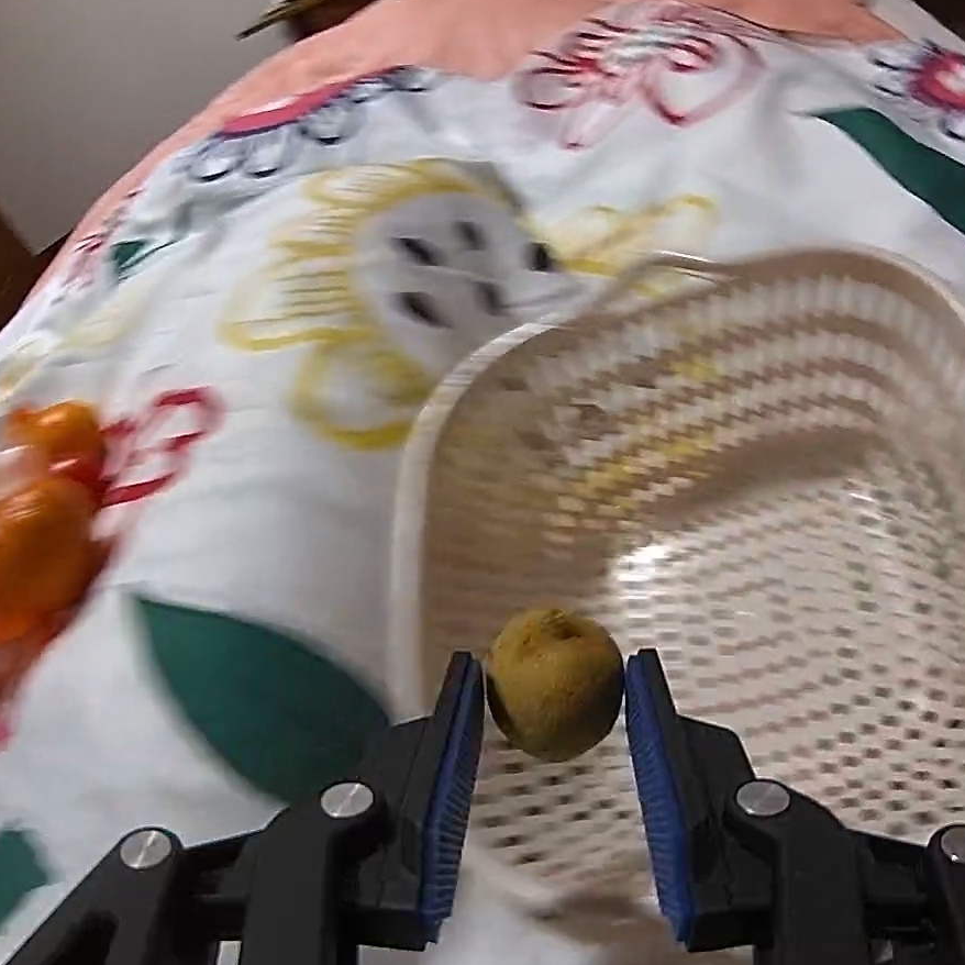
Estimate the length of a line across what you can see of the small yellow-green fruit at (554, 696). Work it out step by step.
Physical size ≈ 2.7 cm
Opposite edges: (554, 608), (554, 761)
Size in pixels = 761 − 608 = 153 px
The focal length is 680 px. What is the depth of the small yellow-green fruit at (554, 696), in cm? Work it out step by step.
Distance = focal length × physical size / size in pixels = 680 × 2.7 / 153 = 12.0 cm
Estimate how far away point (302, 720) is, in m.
0.140
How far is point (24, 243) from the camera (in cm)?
289.4
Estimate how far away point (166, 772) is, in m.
0.121
